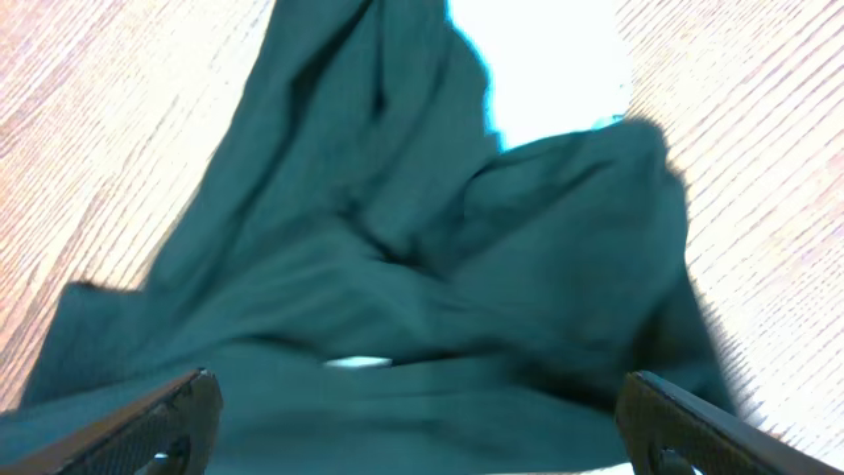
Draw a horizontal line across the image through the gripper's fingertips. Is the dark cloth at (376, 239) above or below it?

above

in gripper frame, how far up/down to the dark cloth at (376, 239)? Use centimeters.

5.9 down

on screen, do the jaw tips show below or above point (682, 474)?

above

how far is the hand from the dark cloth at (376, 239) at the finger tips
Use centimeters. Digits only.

21.7

